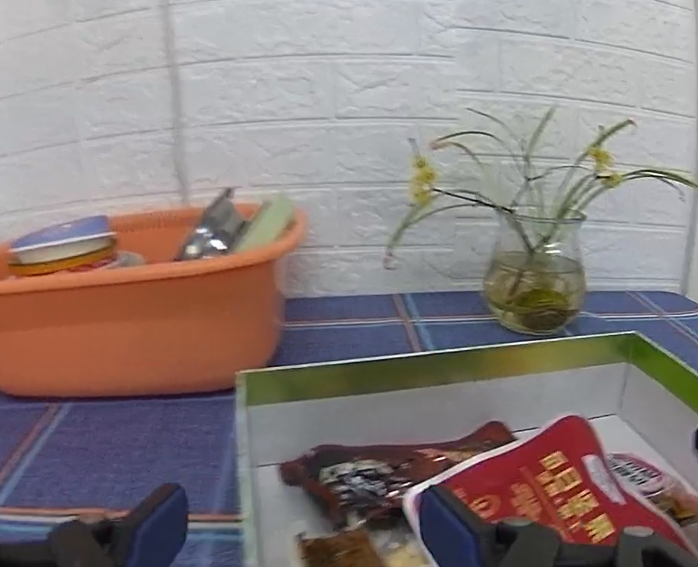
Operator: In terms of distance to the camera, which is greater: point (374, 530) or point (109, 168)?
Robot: point (109, 168)
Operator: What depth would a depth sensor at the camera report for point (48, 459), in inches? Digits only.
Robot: 13.4
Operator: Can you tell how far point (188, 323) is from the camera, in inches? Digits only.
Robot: 15.5
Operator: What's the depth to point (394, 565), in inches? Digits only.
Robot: 9.2
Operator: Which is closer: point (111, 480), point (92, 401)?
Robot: point (111, 480)
